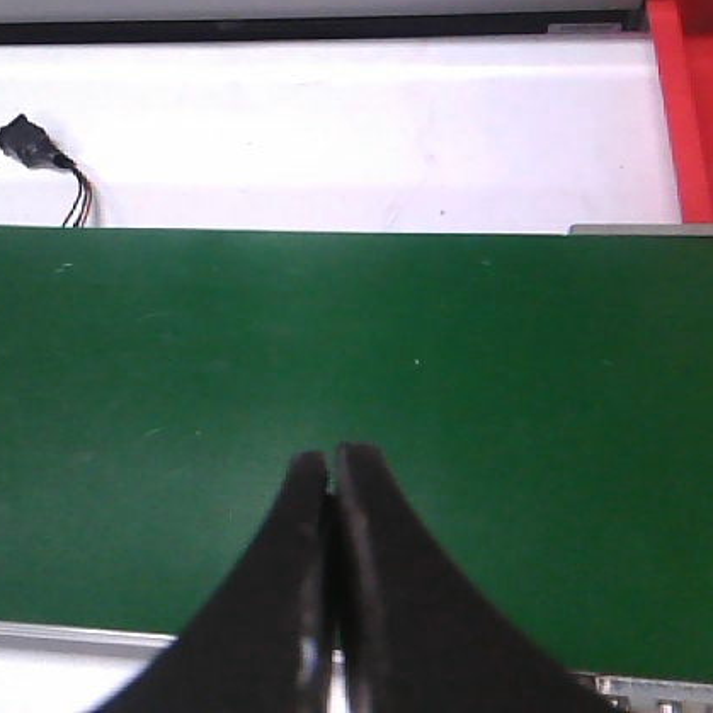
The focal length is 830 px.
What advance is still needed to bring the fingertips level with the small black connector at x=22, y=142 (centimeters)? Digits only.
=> 33.0
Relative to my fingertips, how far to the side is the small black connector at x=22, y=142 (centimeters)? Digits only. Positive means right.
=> -15.6
